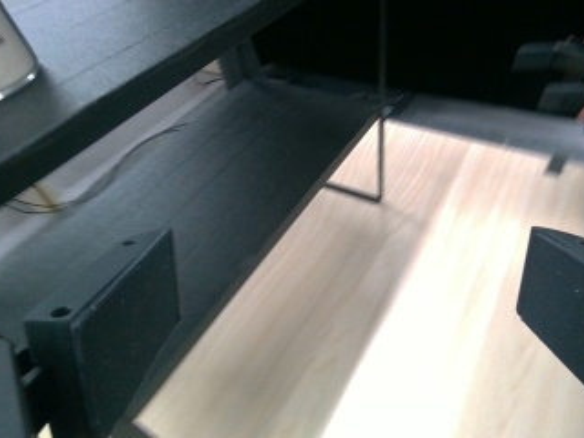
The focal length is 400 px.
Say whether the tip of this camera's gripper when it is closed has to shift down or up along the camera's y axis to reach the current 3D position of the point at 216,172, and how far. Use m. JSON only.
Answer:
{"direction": "up", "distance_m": 0.060}

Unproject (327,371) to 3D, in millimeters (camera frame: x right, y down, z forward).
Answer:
(38, 159, 410)

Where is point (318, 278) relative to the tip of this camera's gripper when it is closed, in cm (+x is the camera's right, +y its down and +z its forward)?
(1.9, 6.6, 37.8)

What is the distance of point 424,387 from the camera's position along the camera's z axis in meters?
0.381

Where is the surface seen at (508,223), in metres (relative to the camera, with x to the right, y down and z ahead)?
(0.284, 0.006, 0.505)

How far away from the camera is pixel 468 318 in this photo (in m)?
0.422

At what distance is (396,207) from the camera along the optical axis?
555 millimetres

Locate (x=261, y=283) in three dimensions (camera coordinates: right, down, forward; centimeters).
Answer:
(-3.7, 8.1, 49.7)

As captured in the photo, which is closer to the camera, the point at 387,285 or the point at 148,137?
the point at 387,285

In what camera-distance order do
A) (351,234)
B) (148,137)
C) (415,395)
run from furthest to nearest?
(148,137)
(351,234)
(415,395)

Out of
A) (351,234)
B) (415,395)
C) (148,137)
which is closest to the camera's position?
(415,395)

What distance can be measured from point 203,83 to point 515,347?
2.148 meters

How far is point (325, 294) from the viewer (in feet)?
1.549

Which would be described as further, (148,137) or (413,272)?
(148,137)

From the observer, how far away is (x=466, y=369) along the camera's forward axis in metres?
0.386

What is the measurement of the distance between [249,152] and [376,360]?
0.894ft

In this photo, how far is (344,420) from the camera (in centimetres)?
37.4

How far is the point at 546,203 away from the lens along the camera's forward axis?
519 millimetres

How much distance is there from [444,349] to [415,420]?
8.0cm

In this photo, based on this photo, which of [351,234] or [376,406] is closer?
[376,406]

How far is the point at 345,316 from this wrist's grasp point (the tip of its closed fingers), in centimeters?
35.5

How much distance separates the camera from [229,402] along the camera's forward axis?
40.1 cm

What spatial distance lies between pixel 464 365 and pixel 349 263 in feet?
0.573

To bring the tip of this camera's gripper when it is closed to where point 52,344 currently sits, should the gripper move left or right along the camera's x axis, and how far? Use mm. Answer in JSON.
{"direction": "left", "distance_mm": 51}

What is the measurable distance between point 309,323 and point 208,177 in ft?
0.656

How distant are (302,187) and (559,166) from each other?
41.3cm

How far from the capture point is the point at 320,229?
54.9 cm
